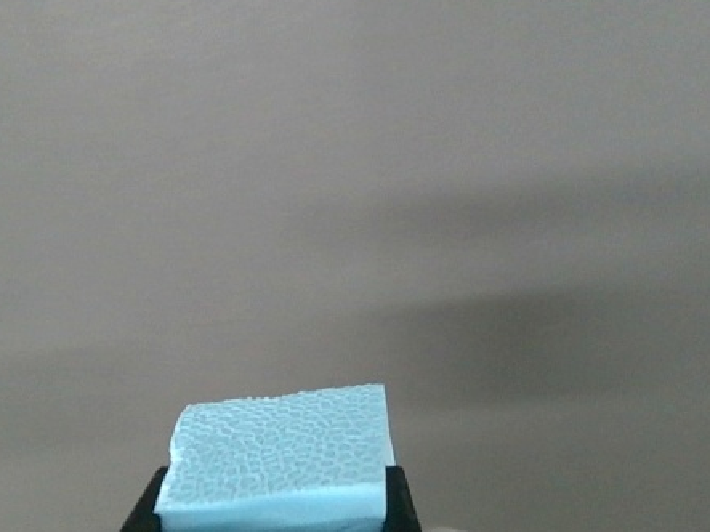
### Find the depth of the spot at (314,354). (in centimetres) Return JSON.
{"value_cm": 42.5}

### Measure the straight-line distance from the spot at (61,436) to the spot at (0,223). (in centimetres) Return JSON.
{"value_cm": 16.1}

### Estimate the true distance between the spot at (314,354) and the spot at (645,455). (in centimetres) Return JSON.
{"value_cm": 24.8}

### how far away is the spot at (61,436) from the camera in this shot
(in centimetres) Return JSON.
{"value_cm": 44.1}

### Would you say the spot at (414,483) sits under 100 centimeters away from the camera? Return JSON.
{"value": true}

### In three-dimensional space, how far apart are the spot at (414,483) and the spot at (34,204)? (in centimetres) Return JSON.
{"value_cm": 32.8}

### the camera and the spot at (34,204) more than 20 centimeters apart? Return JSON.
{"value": true}

